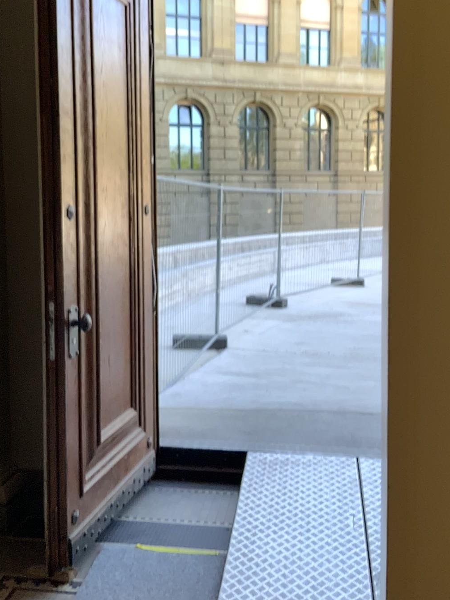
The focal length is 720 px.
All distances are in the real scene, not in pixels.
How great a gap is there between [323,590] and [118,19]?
8.68ft

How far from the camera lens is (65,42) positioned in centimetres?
279

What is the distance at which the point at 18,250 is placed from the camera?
11.8 feet

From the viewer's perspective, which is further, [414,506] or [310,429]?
[310,429]

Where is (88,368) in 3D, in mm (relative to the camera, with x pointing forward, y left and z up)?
(3239, 608, -304)

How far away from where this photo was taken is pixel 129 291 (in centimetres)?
358

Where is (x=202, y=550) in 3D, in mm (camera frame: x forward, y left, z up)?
(3337, 101, -1122)

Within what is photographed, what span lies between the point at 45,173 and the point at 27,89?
87 centimetres

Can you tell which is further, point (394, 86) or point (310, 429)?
point (310, 429)

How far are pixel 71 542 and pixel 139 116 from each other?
77.5 inches

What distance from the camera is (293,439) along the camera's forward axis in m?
4.39

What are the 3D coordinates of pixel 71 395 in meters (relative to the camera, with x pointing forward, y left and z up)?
(3.00, 0.63, -0.39)

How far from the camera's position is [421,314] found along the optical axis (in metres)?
1.07

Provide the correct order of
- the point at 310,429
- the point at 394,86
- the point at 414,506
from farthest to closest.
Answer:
the point at 310,429 → the point at 414,506 → the point at 394,86

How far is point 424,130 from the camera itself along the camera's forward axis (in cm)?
103

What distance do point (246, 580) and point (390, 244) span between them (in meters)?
2.27

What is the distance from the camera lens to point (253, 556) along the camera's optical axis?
10.3 ft

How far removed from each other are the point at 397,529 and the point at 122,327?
2579 mm

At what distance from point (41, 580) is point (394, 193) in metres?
2.57

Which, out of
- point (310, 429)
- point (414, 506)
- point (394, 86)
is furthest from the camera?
point (310, 429)

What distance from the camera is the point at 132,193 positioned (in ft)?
11.5

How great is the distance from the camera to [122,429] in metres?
3.56
